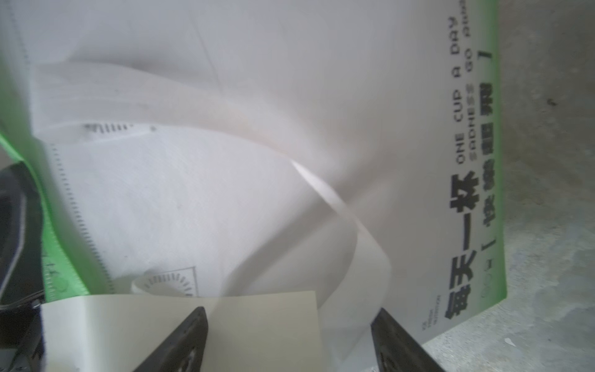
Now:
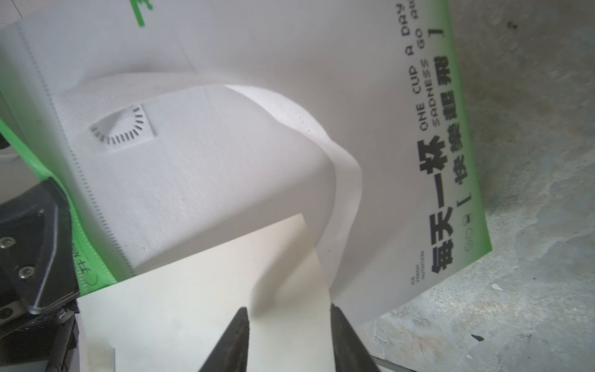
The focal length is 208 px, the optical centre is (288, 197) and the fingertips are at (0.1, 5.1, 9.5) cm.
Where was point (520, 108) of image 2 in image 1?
[552, 176]
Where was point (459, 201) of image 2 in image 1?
[483, 245]
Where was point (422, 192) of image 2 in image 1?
[447, 231]
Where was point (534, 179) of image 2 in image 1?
[558, 244]
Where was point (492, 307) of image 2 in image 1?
[503, 361]
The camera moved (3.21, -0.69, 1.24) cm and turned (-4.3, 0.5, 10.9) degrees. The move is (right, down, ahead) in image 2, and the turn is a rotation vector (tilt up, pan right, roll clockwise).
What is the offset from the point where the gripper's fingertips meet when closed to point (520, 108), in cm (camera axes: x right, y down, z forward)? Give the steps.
Match in image 1: (552, 176)
Lens distortion: small
Without the rotation = (552, 176) rotated by (4.3, -0.5, -10.9) degrees = (542, 110)
Disparity in x = 542 − 520 = 22 px
Pixels from centre = 542 − 288 = 254 px
Depth = (focal length × move right − pixels from centre × move ahead) / disparity = (208 × 3.21 − 254 × 1.24) / 22 = (667.68 − 314.96) / 22 = 352.72 / 22 = 16.0 cm
Right of the camera ≈ 17.9 cm
Down from the camera ≈ -6.3 cm
From the fingertips = (right, down, depth) − fingertips = (17.9, -6.3, 16.0) − (0.1, 5.1, 9.5) = (17.8, -11.4, 6.5) cm
Is that point where the fingertips would close? no
